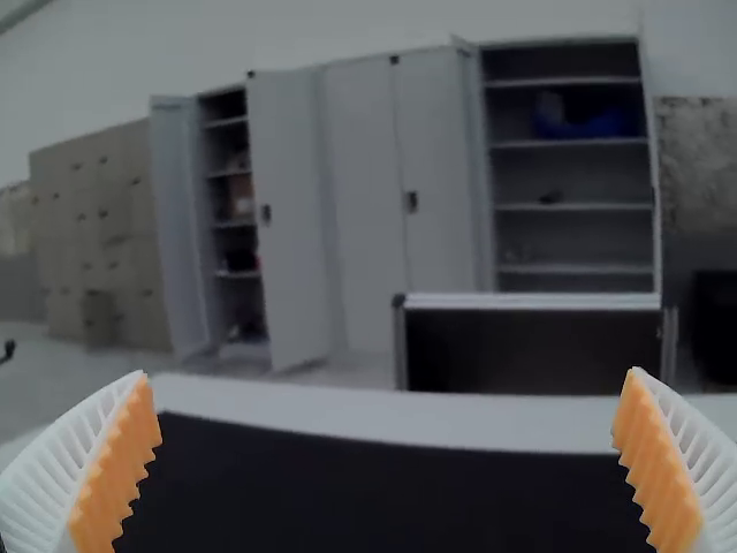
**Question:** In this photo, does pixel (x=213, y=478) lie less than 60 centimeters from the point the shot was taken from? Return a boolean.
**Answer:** false

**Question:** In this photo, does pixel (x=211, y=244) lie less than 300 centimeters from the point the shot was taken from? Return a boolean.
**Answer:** false

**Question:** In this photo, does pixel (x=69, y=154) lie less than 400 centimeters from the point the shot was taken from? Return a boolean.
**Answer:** false

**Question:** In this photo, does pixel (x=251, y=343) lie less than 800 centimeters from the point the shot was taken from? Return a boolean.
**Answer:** true

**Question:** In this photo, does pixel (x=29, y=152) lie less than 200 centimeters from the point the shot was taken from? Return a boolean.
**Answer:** false

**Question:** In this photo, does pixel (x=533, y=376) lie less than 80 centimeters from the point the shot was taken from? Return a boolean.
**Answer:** false

